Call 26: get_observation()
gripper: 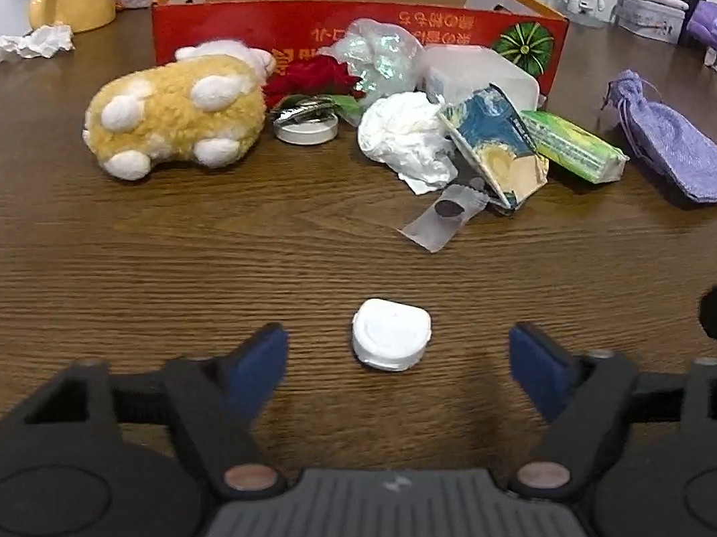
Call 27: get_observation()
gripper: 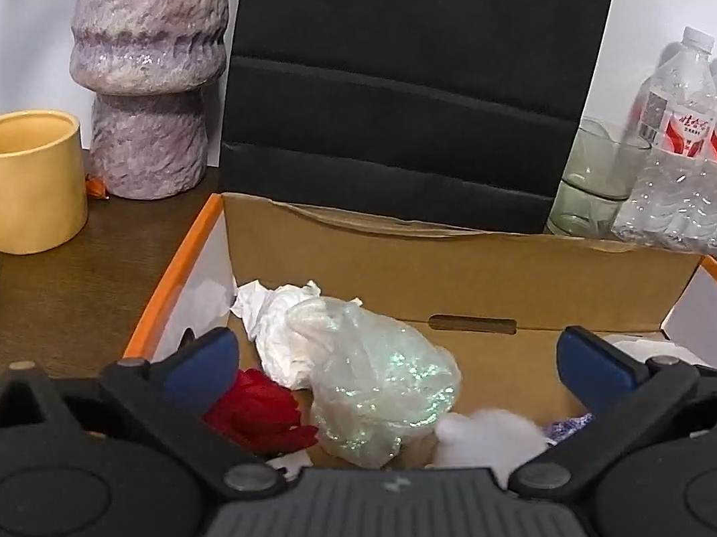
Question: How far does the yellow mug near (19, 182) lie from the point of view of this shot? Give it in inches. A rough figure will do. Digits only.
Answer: 10

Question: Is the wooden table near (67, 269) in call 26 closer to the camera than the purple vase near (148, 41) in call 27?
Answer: yes

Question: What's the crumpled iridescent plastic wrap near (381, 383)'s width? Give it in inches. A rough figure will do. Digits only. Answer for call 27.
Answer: 2

